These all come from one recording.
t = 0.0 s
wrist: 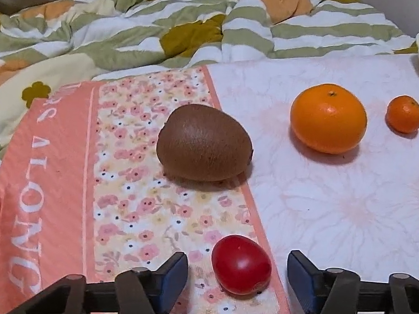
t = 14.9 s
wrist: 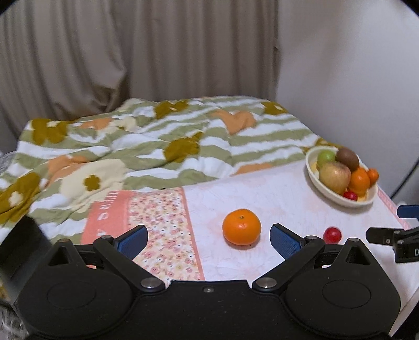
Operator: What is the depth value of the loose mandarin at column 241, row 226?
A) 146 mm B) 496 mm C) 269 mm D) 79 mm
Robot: C)
